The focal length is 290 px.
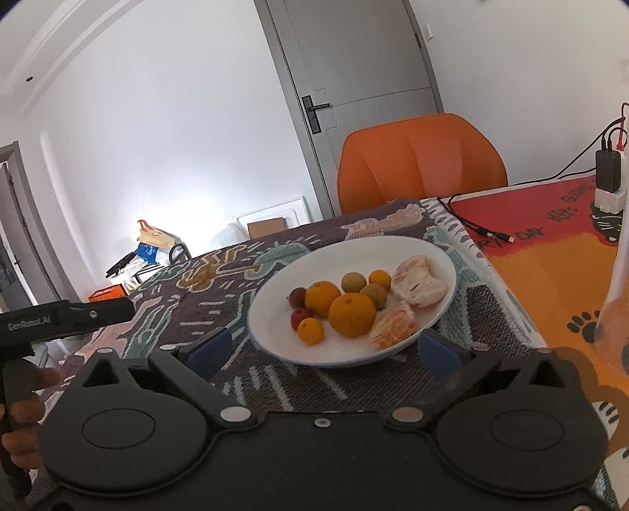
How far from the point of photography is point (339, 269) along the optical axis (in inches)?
13.82

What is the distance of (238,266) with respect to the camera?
496mm

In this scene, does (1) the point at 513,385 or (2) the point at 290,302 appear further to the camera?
(2) the point at 290,302

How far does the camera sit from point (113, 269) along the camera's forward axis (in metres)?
1.763

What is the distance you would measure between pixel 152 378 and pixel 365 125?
172.1 cm

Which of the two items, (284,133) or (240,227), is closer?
(284,133)

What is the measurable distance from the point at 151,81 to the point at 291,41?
0.984m

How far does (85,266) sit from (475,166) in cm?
301.0

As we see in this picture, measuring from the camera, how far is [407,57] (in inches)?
53.64

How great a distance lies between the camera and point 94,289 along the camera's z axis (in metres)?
2.159

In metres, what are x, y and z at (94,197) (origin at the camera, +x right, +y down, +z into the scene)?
(-1.861, -0.510, 1.814)

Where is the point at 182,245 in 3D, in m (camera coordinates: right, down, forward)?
(-0.984, -0.098, 1.892)

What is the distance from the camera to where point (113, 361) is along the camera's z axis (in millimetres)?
69

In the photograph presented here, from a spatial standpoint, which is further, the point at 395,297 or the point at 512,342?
the point at 395,297

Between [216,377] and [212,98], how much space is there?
177.5 centimetres

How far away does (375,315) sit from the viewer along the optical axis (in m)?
0.255

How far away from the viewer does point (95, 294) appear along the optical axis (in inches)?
82.23
